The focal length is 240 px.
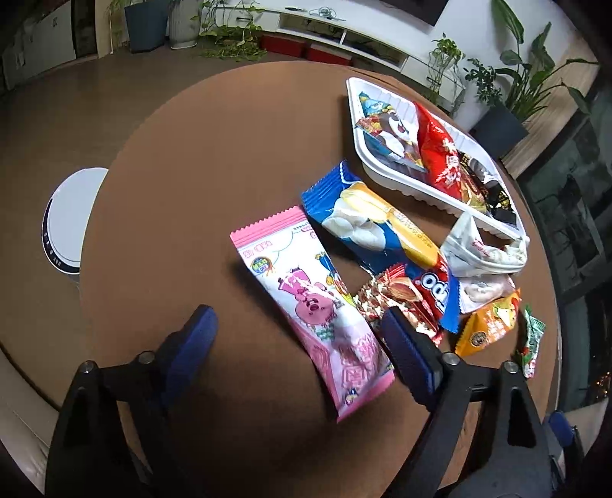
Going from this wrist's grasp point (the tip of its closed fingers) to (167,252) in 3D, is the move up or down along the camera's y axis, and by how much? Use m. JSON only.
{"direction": "up", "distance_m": 0.029}

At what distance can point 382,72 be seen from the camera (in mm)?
1577

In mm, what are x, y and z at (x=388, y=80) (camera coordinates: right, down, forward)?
(188, -347, 381)

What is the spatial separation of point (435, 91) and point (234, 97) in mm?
2016

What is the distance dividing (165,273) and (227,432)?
12.9cm

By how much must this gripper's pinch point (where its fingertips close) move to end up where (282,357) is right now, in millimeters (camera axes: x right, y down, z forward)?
(-11, 46, 28)

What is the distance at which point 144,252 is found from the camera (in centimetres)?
16.1

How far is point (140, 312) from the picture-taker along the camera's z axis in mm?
143

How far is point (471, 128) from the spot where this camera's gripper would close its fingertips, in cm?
258.8

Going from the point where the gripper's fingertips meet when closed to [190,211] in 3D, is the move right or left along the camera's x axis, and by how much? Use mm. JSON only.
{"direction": "left", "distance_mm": 92}

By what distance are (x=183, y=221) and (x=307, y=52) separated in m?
2.149

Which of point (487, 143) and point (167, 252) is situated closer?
point (167, 252)

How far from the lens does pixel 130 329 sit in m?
0.135

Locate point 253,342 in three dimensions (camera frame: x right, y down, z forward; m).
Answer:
(-0.032, 0.069, 0.158)

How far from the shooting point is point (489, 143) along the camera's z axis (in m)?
1.597

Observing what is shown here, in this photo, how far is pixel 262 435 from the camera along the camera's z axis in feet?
0.428

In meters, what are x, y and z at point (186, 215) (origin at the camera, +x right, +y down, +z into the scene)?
(-0.095, -0.026, 0.184)

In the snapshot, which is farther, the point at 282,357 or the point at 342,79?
the point at 342,79

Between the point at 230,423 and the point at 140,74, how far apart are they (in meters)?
2.132

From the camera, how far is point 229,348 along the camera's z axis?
0.152 meters

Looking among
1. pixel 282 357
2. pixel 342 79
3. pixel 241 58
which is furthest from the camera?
pixel 241 58

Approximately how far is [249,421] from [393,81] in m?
0.587

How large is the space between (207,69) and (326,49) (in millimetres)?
1004

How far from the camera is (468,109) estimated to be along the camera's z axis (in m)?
1.478

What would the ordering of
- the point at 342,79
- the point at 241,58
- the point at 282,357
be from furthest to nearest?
the point at 241,58, the point at 342,79, the point at 282,357

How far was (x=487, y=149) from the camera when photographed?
166.5 centimetres
